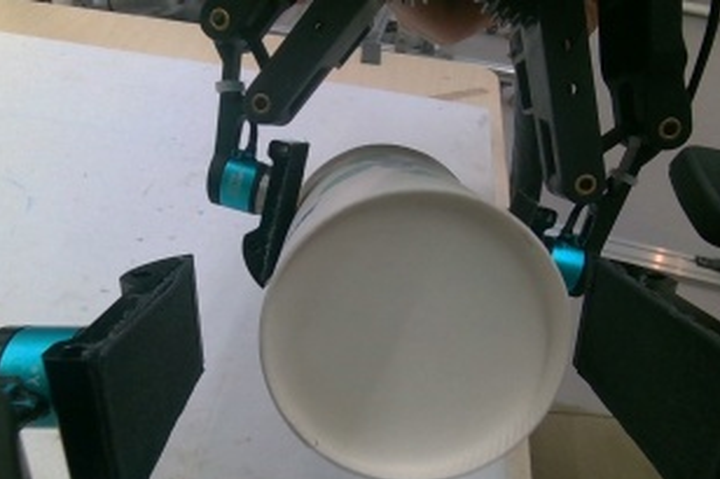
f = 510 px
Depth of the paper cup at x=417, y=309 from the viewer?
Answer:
roughly 8.8 cm
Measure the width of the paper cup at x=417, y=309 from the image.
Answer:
roughly 4.9 cm
